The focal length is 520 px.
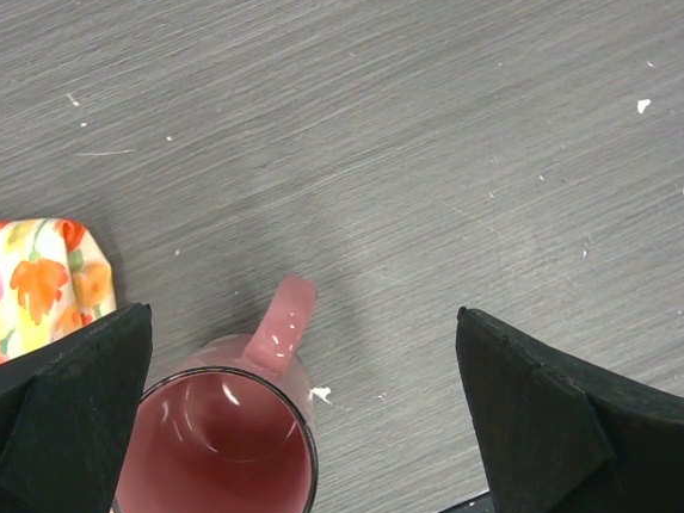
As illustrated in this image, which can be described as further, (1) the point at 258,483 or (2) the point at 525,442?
(1) the point at 258,483

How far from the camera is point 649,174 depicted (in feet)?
1.125

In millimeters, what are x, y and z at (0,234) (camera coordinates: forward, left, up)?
(270, 187, 12)

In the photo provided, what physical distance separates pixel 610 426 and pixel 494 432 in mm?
48

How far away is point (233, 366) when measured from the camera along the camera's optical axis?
0.205 m

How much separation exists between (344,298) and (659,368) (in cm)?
20.7

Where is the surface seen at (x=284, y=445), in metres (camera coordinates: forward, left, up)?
(0.310, 0.035, -0.114)

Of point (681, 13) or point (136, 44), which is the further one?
point (681, 13)

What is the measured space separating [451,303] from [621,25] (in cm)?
21.3

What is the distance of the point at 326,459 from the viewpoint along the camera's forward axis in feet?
1.066

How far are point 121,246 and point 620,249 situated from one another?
319 mm

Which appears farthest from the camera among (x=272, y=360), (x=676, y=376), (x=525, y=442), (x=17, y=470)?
(x=676, y=376)

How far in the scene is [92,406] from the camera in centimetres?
10.6

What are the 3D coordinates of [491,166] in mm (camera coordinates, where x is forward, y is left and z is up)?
(336, -95, 58)

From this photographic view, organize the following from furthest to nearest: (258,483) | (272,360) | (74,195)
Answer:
1. (74,195)
2. (258,483)
3. (272,360)

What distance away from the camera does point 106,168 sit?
12.52 inches

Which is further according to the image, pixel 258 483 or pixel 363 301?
pixel 363 301

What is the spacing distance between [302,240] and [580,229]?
179 millimetres

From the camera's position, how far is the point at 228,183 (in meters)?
0.324

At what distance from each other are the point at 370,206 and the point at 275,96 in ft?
0.307

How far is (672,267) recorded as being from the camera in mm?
343

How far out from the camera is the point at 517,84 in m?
0.338

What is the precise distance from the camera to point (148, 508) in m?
0.219
